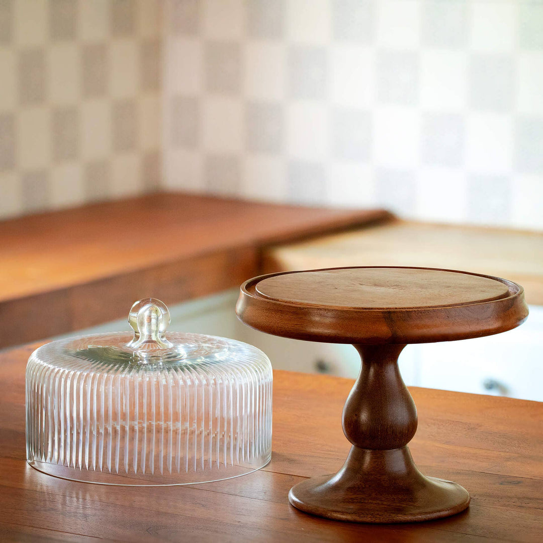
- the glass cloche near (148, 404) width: 0.27 meters
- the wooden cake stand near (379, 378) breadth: 0.29 meters
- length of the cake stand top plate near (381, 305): 0.29 meters
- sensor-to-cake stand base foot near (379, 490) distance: 1.54 meters
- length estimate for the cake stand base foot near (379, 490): 0.19 meters
